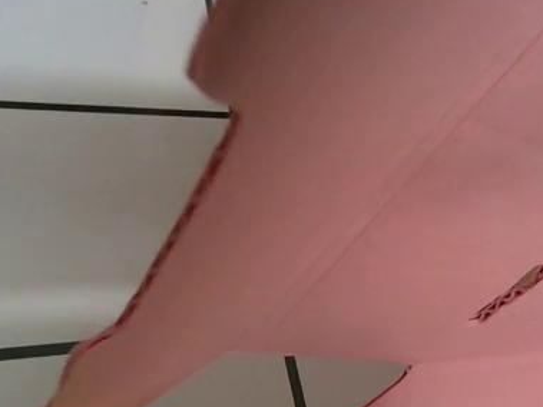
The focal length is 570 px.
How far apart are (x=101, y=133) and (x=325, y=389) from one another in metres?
0.130

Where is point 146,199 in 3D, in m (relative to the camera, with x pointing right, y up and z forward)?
(-0.047, 0.001, 0.215)

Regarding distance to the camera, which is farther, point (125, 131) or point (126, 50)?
point (126, 50)

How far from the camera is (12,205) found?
19.9 centimetres

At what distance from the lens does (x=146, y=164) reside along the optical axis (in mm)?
225

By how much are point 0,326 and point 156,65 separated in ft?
0.436

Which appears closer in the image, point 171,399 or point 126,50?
point 171,399

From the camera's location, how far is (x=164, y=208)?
21.5 centimetres

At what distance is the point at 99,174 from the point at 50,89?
4.5 centimetres

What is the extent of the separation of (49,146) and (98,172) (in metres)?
0.021

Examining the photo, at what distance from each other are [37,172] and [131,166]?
33 mm

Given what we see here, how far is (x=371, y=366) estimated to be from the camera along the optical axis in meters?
0.202

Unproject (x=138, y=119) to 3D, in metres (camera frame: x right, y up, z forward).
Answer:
(-0.054, 0.034, 0.237)

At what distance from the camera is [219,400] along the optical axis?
18.0 centimetres

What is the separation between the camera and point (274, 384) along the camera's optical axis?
188 millimetres

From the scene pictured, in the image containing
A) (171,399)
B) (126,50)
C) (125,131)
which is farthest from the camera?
(126,50)

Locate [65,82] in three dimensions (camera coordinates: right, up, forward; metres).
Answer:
(-0.084, 0.049, 0.237)

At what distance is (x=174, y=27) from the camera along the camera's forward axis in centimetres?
27.4

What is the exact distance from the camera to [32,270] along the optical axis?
7.38 inches

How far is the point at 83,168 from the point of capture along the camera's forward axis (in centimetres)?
21.6

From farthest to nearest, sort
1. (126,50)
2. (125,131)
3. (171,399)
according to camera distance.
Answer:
(126,50) → (125,131) → (171,399)

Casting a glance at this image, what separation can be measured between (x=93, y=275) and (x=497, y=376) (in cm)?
13.0
